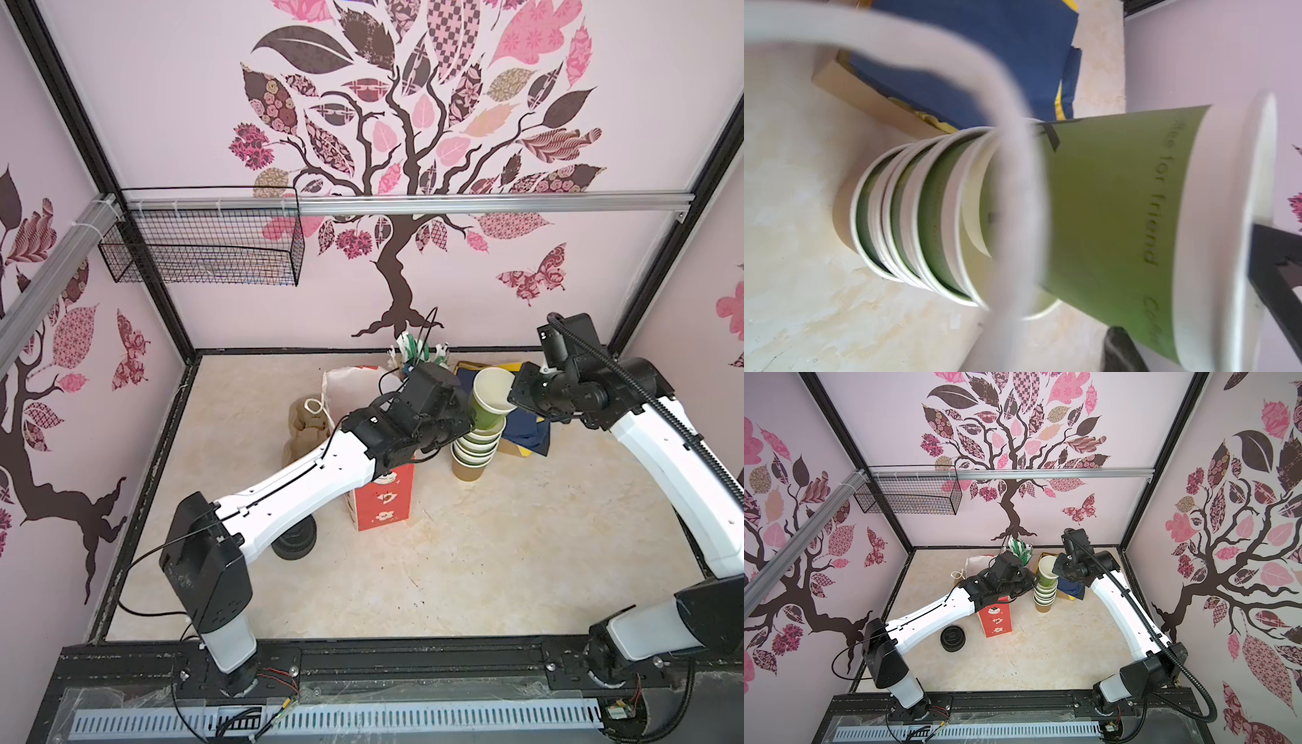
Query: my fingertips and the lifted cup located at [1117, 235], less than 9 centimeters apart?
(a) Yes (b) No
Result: a
